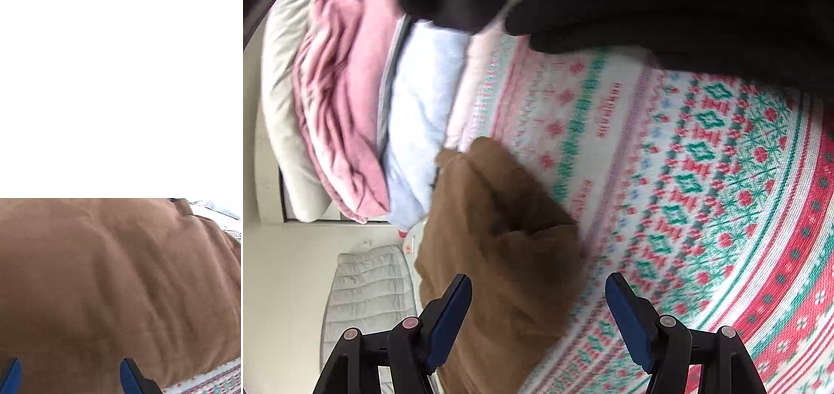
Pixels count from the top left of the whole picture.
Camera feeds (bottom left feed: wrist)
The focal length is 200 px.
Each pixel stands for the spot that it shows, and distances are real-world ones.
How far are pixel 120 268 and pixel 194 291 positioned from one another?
0.307ft

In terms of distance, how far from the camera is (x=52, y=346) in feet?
0.457

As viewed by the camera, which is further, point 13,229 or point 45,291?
point 13,229

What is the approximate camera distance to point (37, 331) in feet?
0.474

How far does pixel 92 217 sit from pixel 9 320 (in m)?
0.213

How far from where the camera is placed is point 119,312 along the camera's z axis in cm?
18.1

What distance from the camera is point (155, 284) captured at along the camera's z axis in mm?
218

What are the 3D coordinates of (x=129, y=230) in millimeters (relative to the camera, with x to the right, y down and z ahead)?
(18, -99, 288)

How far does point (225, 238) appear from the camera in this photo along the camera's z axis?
0.351 m

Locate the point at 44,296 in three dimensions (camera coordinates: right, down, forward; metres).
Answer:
(-0.070, -0.001, 0.171)

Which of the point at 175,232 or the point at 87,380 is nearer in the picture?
the point at 87,380

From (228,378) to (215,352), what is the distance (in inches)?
2.34

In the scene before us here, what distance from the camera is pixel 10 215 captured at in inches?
10.01

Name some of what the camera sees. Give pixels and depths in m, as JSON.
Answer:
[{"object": "large brown garment", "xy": [71, 291], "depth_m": 0.183}]

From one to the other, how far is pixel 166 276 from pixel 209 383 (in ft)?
0.435

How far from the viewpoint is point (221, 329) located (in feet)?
0.637

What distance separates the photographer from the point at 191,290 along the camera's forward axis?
0.738 feet

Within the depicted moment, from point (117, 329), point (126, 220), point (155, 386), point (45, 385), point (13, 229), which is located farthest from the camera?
point (126, 220)
